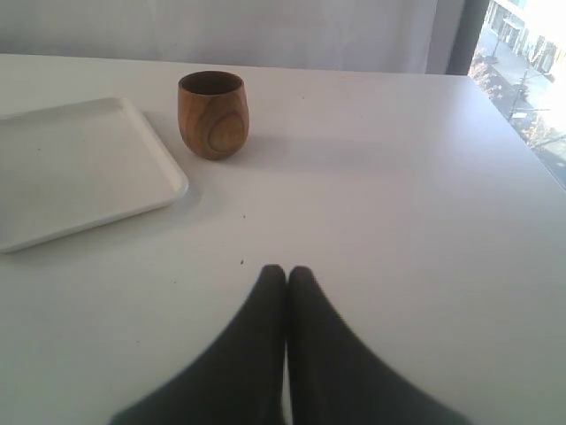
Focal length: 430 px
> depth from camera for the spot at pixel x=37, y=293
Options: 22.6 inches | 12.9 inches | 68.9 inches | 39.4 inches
12.9 inches
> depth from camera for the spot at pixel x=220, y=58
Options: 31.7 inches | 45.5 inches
31.7 inches
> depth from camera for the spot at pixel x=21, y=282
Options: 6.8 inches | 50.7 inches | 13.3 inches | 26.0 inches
13.3 inches
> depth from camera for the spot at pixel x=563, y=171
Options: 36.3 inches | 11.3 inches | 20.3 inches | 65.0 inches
65.0 inches
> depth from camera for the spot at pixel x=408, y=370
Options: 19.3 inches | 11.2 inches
11.2 inches
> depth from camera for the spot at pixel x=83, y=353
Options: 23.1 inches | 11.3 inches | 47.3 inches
11.3 inches
